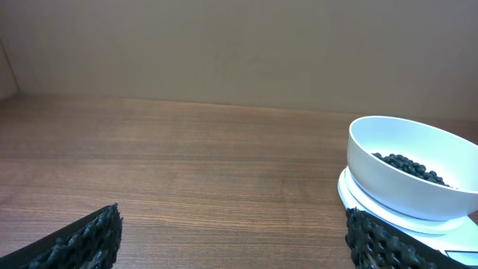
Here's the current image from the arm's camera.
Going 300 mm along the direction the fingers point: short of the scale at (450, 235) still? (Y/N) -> N
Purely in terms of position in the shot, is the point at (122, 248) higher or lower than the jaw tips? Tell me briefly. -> In the shot, the point at (122, 248) appears lower than the jaw tips.
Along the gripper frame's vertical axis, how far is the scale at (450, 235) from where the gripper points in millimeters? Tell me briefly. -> Just 156 mm down.
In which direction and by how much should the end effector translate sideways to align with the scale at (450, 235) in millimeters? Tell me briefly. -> 246 mm to the right, more or less.
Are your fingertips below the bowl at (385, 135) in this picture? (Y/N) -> Y.
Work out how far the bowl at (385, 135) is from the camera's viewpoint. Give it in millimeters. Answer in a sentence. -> That's 372 mm.
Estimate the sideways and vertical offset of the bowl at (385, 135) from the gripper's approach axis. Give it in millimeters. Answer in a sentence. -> It's 226 mm to the right and 92 mm down.
